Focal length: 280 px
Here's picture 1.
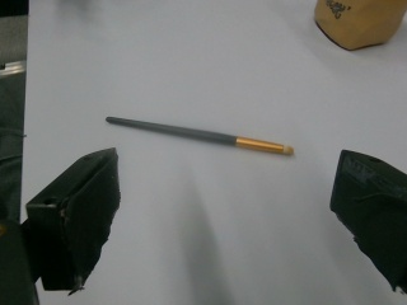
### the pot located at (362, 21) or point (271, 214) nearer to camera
Point (271, 214)

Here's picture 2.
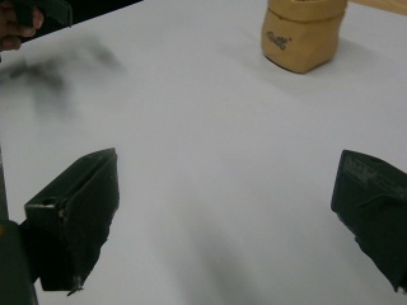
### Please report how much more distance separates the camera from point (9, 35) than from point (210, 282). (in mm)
185 mm

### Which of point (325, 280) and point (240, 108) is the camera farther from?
Point (240, 108)

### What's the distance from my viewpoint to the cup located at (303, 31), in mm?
271 mm

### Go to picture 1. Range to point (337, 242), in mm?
174 mm

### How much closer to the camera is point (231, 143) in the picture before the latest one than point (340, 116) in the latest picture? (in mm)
40 mm

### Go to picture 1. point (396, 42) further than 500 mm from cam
Nope

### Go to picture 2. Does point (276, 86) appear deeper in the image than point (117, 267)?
Yep

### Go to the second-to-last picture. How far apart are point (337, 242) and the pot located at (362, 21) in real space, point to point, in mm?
205 mm

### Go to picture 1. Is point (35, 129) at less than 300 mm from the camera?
Yep

